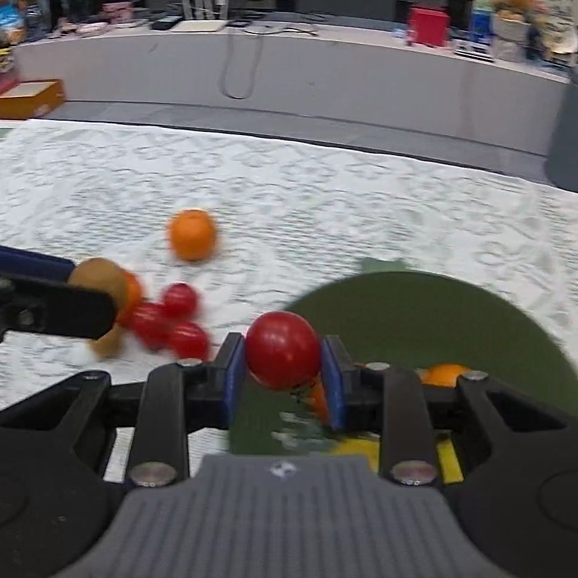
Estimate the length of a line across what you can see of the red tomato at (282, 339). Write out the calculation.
Actual size ≈ 2.7 cm
Edge pixels: (281, 311), (284, 389)
Size in the image = √((284 - 281)² + (389 - 311)²) = 78 px
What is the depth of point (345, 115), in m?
1.571
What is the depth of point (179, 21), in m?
1.636
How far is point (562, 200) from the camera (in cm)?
48.2
